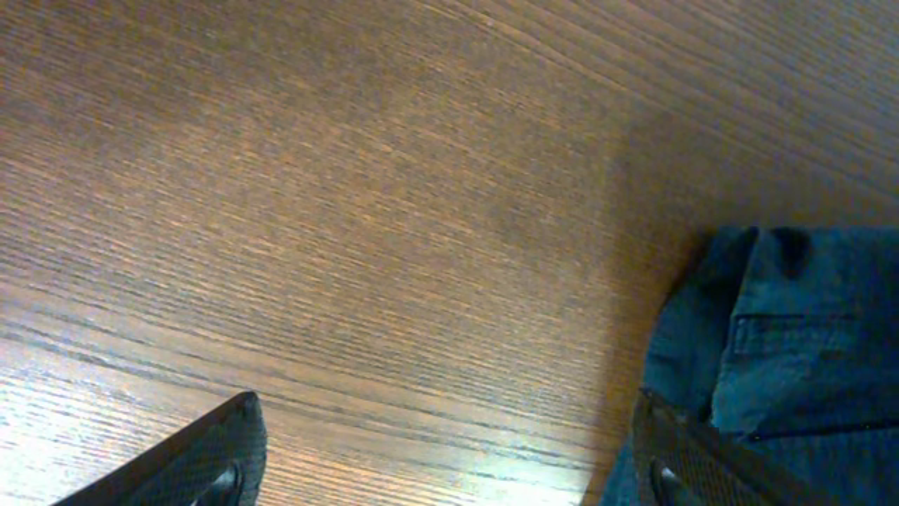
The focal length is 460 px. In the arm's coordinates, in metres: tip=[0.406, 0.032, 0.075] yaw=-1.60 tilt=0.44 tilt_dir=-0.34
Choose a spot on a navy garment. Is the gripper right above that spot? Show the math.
Navy garment: pixel (801, 338)
Going straight down, the gripper lands at: (417, 330)
Offset right in the image ≈ 0.170 m
Offset up in the image ≈ -0.006 m
Image right, in the arm's axes = (cos(yaw), sin(yaw)) = (cos(-1.60), sin(-1.60)) = (-0.029, -1.000)
Image up, in the arm's axes = (-sin(yaw), cos(yaw)) = (1.000, -0.029)
Move = offset right · image right + offset up · image up = 0.170 · (-0.029, -1.000) + (-0.006) · (1.000, -0.029) = (-0.011, -0.170) m
Goal = tip + move = (0.406, 0.032) + (-0.011, -0.170) = (0.395, -0.138) m
Distance to move = √((-0.011)² + (-0.170)²) = 0.170 m
Lined up (within 0.02 m)? 0.170 ≥ 0.02, so no
